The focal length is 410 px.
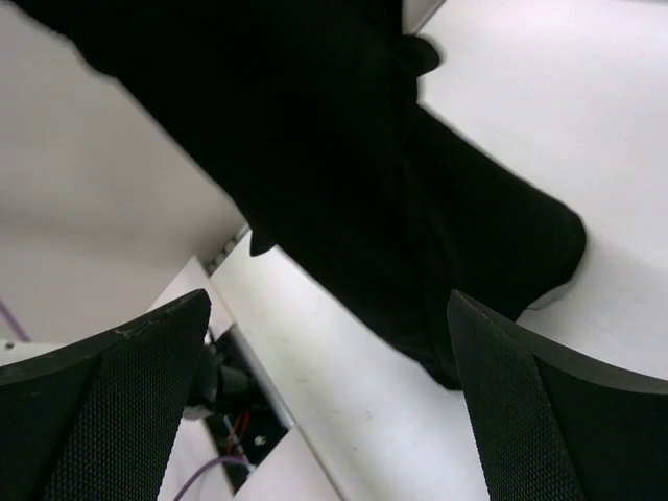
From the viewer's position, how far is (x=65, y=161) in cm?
57.3

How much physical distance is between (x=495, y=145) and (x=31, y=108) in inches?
23.65

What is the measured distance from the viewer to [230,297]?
2.263 ft

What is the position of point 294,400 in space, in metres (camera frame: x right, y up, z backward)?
(-0.065, -0.203, -0.544)

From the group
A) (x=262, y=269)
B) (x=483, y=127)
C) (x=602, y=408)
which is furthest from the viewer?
(x=262, y=269)

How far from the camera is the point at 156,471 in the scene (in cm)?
10.9

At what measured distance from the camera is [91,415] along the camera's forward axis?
0.266ft

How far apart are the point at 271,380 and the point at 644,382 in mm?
553

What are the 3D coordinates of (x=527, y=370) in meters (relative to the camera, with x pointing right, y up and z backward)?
(0.039, -0.026, -0.086)

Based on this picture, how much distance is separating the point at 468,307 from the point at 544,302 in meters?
0.349

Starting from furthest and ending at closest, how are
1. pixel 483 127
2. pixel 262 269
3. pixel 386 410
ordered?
pixel 262 269, pixel 483 127, pixel 386 410

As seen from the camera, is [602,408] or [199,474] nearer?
[602,408]

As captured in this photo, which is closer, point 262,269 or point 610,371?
point 610,371

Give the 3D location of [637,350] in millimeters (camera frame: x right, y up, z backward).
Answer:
(271, -95, -373)

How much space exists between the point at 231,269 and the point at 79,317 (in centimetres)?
28.8

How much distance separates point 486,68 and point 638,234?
32.5cm

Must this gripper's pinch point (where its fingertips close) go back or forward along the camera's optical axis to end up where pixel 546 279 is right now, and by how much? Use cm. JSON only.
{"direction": "forward", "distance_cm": 24.0}

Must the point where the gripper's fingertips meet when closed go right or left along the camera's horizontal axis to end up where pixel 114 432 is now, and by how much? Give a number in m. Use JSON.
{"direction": "left", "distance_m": 0.044}

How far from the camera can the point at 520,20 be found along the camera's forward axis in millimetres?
604

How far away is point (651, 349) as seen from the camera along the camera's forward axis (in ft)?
1.208

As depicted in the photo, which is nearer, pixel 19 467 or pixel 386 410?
pixel 19 467

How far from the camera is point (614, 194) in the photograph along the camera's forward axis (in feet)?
1.436

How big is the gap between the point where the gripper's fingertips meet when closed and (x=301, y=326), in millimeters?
451

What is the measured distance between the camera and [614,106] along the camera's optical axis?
0.476 m

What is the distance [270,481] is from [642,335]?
44.6cm

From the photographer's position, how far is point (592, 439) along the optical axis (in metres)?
0.063

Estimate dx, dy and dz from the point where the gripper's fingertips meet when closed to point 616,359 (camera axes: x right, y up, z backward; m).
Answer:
(0.261, -0.086, -0.229)
